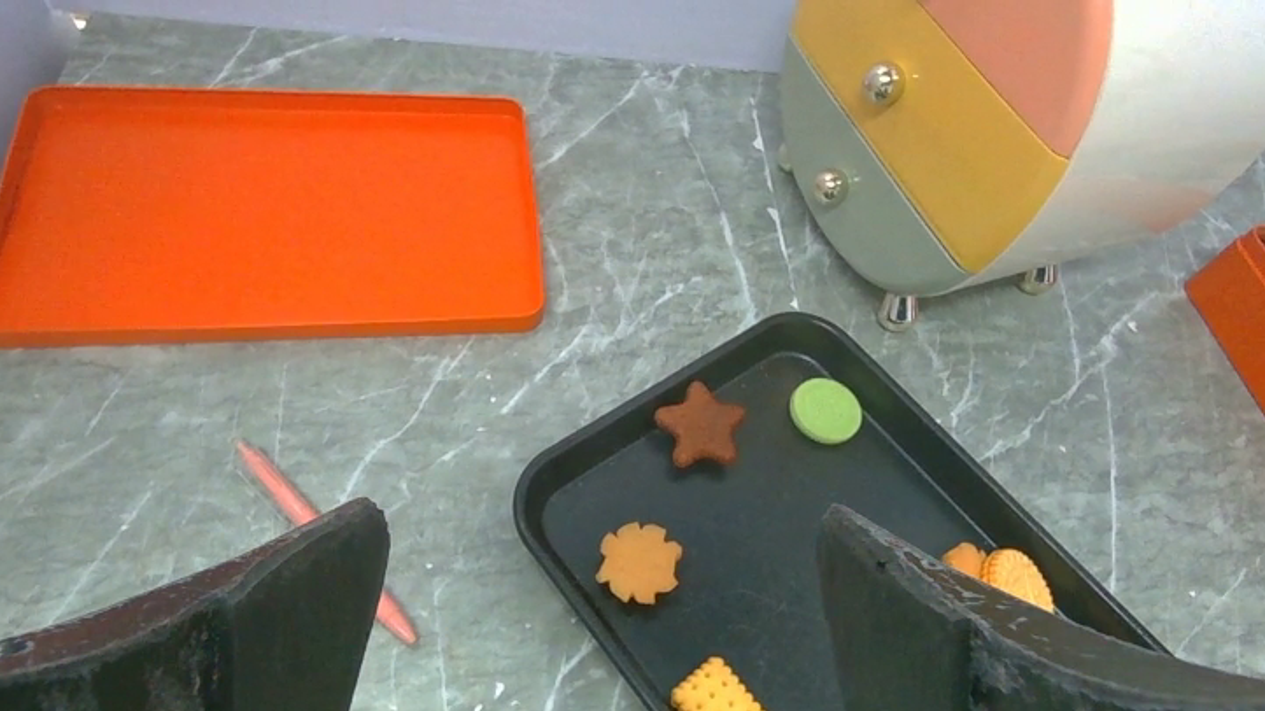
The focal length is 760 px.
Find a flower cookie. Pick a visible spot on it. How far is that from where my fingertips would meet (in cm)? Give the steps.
Where the fingertips would meet: at (597, 514), depth ≈ 14.9 cm
Flower cookie: at (638, 564), depth ≈ 38.8 cm
Ahead = object depth - fingertip depth = 38.8 - 14.9 = 23.9 cm
Right of the fingertips ≈ 1.1 cm
Down from the fingertips ≈ 5.4 cm
Total distance = √(ahead² + right² + down²) = √(23.9² + 1.1² + 5.4²) = 24.5 cm
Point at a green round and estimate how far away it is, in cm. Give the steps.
Location: (826, 412)
Edges: (798, 385), (850, 437)
Apparent size = √((850 - 798)² + (437 - 385)²) = 74 px
Real size ≈ 4.4 cm
Depth = focal length × real size / apparent size = 760 × 4.4 / 74 = 45.2 cm
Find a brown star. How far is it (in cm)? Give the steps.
Location: (699, 424)
Edges: (658, 427), (743, 420)
Apparent size = √((743 - 658)² + (427 - 420)²) = 85 px
Real size ≈ 4.9 cm
Depth = focal length × real size / apparent size = 760 × 4.9 / 85 = 43.8 cm
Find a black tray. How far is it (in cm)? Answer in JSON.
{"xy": [540, 499], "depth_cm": 40.8}
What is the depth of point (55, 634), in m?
0.084
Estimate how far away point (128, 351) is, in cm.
42.2
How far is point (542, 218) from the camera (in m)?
0.516
